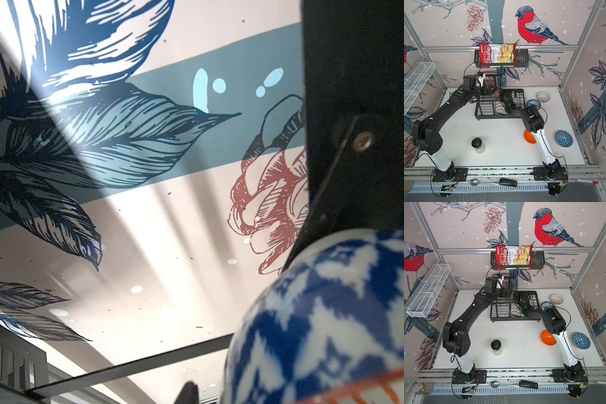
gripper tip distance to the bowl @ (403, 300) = 0.07 m.
